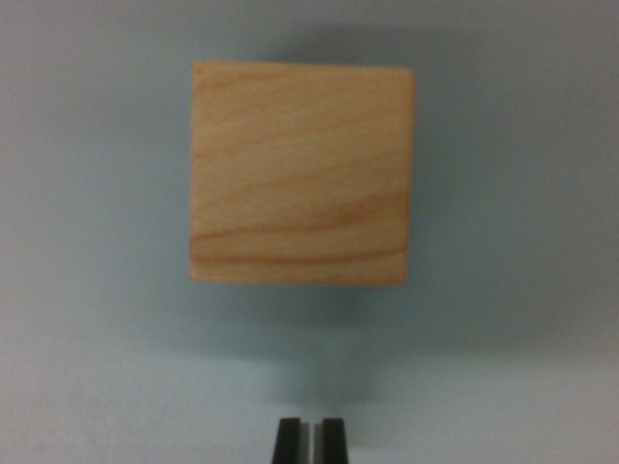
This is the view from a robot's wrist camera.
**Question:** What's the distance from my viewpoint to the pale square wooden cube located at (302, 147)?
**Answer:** About 119mm.

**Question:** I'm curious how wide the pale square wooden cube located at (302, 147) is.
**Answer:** About 44mm.

